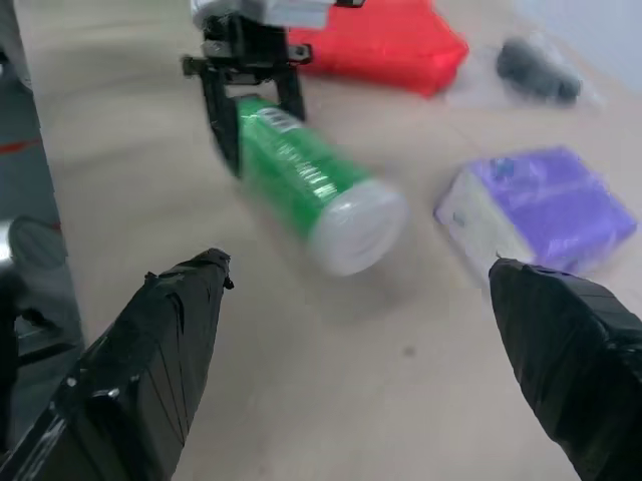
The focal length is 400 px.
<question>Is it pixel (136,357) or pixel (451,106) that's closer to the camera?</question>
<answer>Pixel (136,357).</answer>
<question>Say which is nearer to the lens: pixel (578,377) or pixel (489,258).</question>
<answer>Pixel (578,377).</answer>
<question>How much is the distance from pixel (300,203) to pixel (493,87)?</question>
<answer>38.1 cm.</answer>
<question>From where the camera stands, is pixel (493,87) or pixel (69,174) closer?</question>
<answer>Pixel (69,174).</answer>
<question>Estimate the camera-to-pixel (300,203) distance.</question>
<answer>22.4 cm.</answer>
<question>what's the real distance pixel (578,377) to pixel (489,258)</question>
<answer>22.6 cm.</answer>
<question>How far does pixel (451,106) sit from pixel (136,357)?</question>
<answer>45.1 cm.</answer>
